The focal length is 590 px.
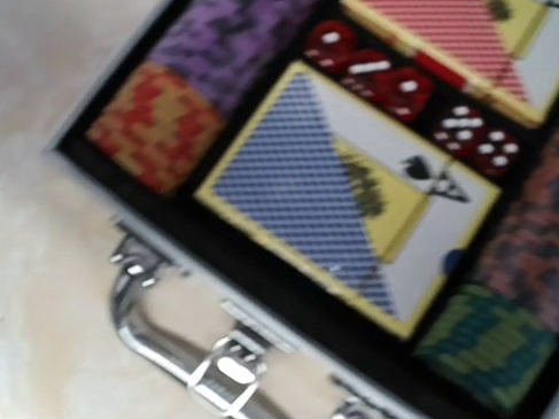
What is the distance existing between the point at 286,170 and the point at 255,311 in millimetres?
52

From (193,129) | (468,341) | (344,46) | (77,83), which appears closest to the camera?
(468,341)

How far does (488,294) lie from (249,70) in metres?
0.114

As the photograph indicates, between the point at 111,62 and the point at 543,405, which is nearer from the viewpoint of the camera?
the point at 543,405

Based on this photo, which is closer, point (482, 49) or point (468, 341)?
point (468, 341)

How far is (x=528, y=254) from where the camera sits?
0.602 ft

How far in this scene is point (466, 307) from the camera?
0.186m

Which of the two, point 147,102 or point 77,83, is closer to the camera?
point 147,102

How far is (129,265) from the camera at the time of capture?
205 millimetres

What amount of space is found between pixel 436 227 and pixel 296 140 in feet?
0.194

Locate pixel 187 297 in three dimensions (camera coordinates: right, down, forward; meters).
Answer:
(-0.036, 0.035, 0.227)

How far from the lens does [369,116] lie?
0.212m

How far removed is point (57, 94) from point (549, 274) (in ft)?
0.689

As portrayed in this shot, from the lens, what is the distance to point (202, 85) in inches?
7.86

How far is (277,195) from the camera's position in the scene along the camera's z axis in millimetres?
208

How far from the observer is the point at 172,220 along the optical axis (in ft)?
0.660

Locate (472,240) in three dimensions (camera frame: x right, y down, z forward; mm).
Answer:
(68, 11, 202)

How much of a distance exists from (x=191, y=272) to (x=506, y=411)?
116mm

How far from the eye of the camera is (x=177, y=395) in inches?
8.69

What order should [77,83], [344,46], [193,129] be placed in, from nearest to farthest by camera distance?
[193,129], [344,46], [77,83]

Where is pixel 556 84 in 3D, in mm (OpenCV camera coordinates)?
(107, -48, 211)

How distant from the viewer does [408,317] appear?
198mm
